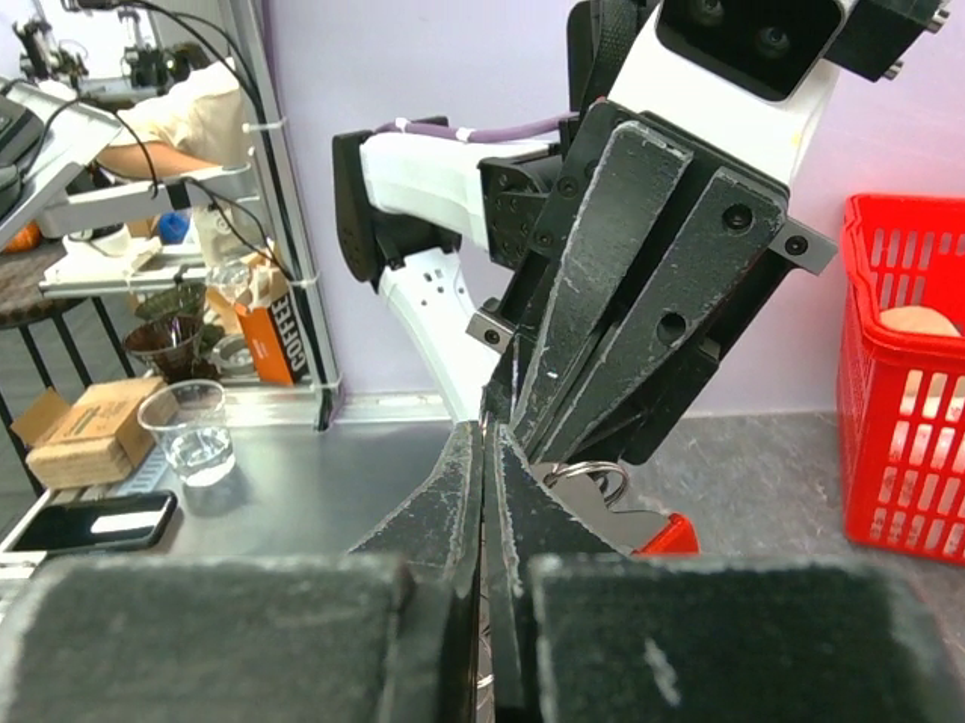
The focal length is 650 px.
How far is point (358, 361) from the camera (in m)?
0.821
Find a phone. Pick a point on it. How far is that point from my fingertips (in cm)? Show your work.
Where the fingertips would meet: at (483, 439), depth ≈ 14.9 cm
Phone: at (101, 526), depth ≈ 66.3 cm
Forward = object depth − fingertip depth = 66.3 − 14.9 = 51.4 cm
Right of the fingertips ≈ -39.9 cm
Down from the fingertips ≈ 15.1 cm
Distance = √(forward² + right² + down²) = √(51.4² + (-39.9)² + 15.1²) = 66.8 cm
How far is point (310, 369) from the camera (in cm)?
80.5
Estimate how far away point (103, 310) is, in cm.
180.5
